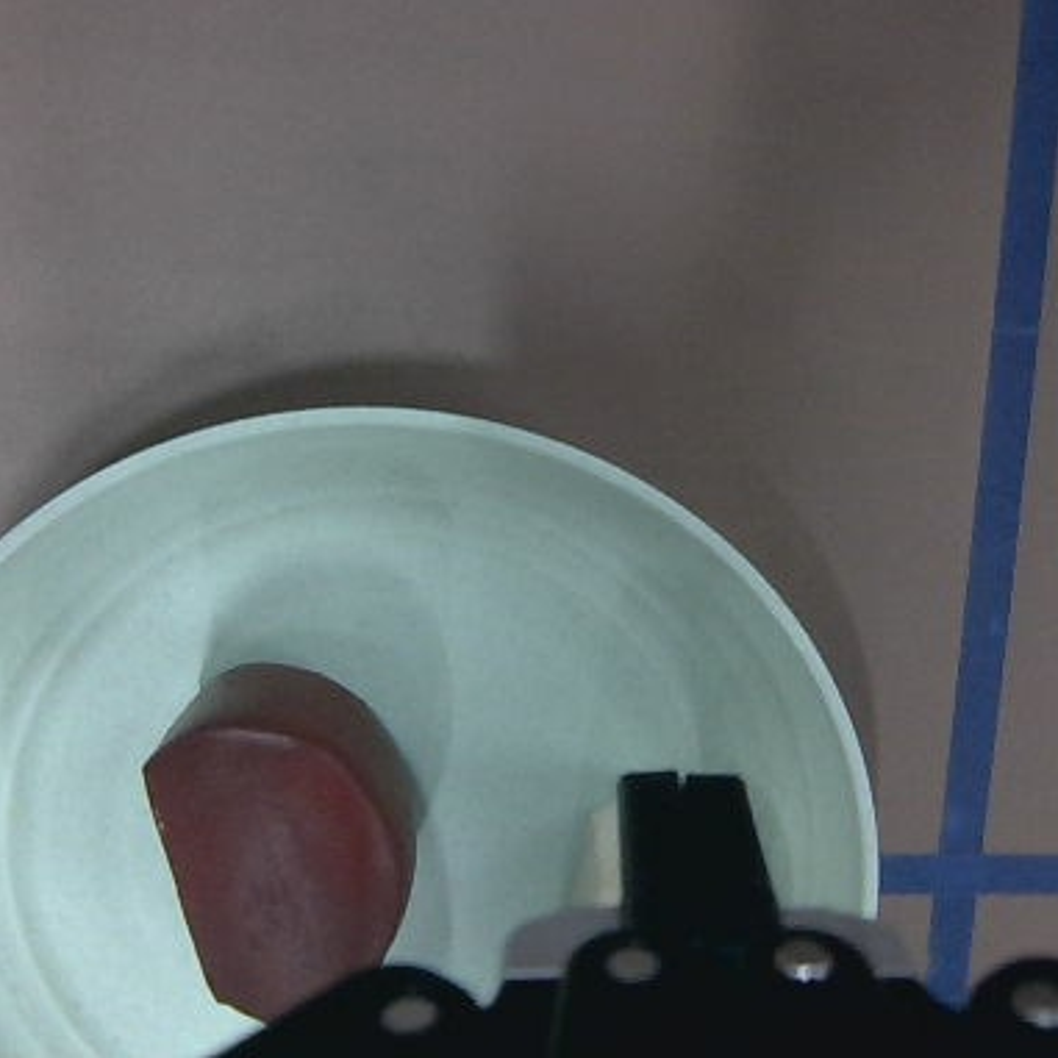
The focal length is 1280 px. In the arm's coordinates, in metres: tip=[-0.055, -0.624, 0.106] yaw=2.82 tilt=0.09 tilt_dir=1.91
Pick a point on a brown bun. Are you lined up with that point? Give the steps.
Brown bun: pixel (281, 834)
Going straight down, the gripper lands at: (611, 588)
Gap right in the picture ≈ -0.063 m
Gap up in the picture ≈ -0.034 m
Picture right, in the arm's axes = (cos(yaw), sin(yaw)) = (cos(2.82), sin(2.82)) = (-0.949, 0.316)
Picture up, in the arm's axes = (-sin(yaw), cos(yaw)) = (-0.316, -0.949)
Move = gap right × picture right + gap up × picture up = -0.063 × (-0.949, 0.316) + (-0.034) × (-0.316, -0.949) = (0.071, 0.012) m
Goal = tip + move = (-0.055, -0.624) + (0.071, 0.012) = (0.016, -0.612) m
Length of the move = √(0.071² + 0.012²) = 0.072 m
Lined up (within 0.02 m)? 0.072 ≥ 0.02, so no
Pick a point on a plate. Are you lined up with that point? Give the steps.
Plate: pixel (515, 529)
Going straight down, the gripper lands at: (611, 588)
Gap right in the picture ≈ -0.020 m
Gap up in the picture ≈ 0.012 m
Picture right, in the arm's axes = (cos(yaw), sin(yaw)) = (cos(2.82), sin(2.82)) = (-0.949, 0.316)
Picture up, in the arm's axes = (-sin(yaw), cos(yaw)) = (-0.316, -0.949)
Move = gap right × picture right + gap up × picture up = -0.020 × (-0.949, 0.316) + 0.012 × (-0.316, -0.949) = (0.015, -0.018) m
Goal = tip + move = (-0.055, -0.624) + (0.015, -0.018) = (-0.040, -0.642) m
Length of the move = √(0.015² + (-0.018)²) = 0.023 m
Lined up (within 0.02 m)? 0.023 ≥ 0.02, so no
